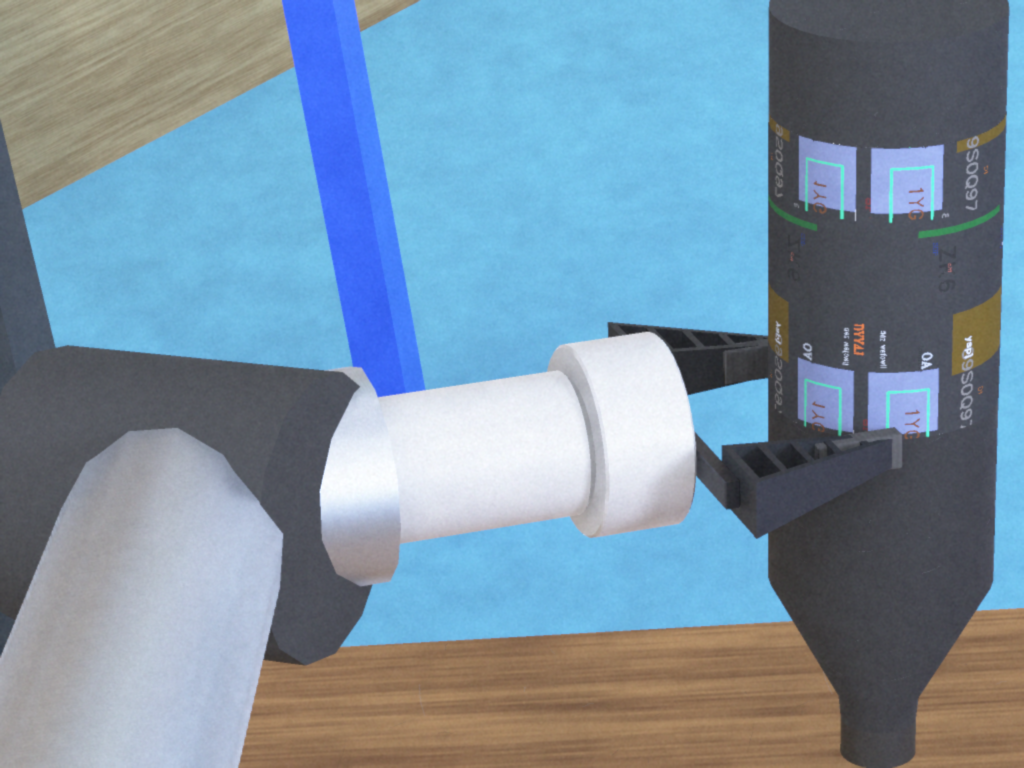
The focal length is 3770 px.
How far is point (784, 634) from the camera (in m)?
1.677
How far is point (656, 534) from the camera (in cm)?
323.2
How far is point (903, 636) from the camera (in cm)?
144.1
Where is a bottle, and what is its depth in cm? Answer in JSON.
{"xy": [887, 333], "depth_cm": 138.7}
